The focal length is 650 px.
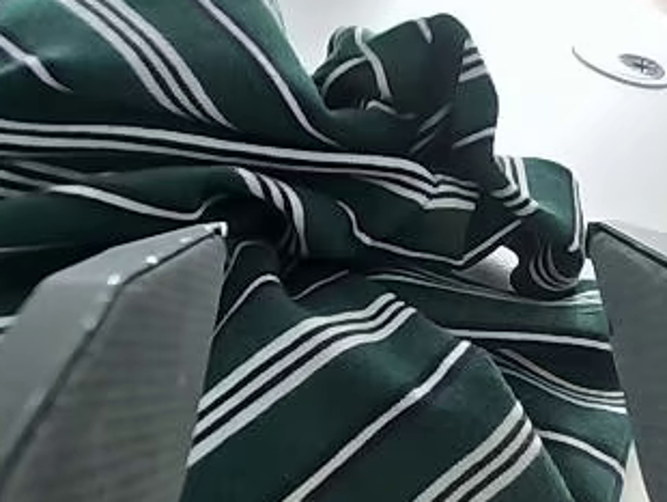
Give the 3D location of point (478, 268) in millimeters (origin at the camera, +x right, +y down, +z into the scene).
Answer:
(44, 5, 195)

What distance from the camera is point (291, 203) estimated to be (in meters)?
0.17

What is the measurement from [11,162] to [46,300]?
0.10 metres

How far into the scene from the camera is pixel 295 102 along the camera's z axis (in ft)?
0.54

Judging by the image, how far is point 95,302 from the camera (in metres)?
0.07

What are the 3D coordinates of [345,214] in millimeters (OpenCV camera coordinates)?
(3, -10, 176)

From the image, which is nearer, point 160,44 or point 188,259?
point 188,259

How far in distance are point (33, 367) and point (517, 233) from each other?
0.14 meters

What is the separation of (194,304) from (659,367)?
61 millimetres

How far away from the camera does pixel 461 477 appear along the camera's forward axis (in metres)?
0.14

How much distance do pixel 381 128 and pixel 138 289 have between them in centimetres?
10.9

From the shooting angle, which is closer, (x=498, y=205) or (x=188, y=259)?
(x=188, y=259)

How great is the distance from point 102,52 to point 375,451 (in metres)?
0.11

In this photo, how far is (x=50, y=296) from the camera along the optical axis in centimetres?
7.4

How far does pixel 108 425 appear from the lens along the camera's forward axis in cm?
7.0

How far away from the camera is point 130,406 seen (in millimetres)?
74

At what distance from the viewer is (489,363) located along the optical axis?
0.498 feet

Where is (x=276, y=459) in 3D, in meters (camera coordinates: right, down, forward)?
(-0.011, 0.042, 0.134)

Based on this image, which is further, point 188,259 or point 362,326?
point 362,326

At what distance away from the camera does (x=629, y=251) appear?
8.5 cm

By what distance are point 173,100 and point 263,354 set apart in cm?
6.5
